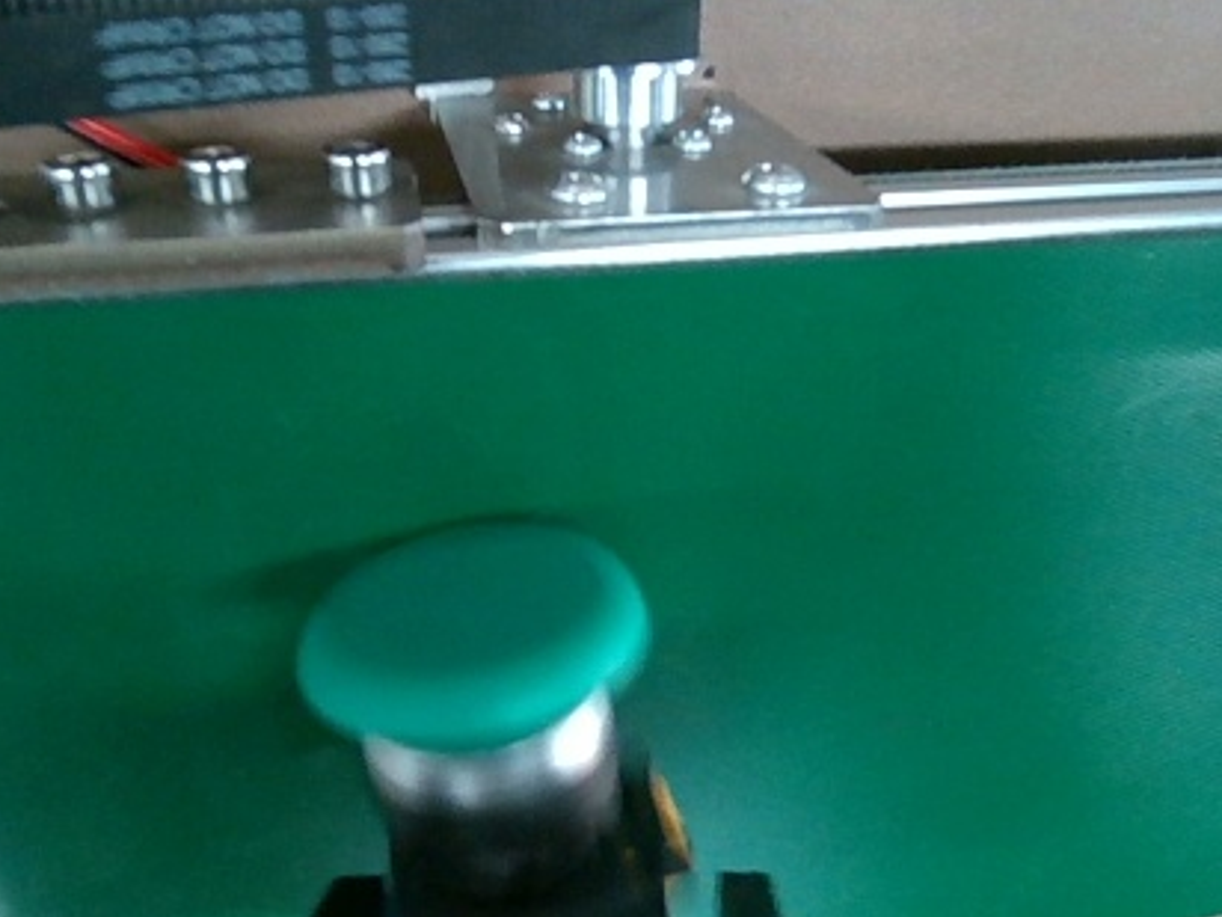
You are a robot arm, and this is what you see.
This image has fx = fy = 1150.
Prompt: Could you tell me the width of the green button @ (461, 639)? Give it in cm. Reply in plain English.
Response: I'd say 4.1 cm.

